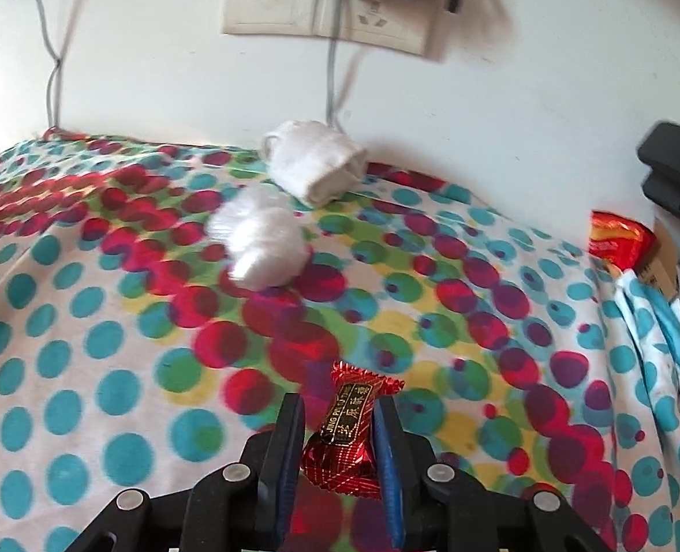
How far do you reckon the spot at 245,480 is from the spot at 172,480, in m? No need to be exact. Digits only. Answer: 0.07
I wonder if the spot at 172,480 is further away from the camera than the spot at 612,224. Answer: no
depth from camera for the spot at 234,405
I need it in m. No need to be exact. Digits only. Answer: 0.14
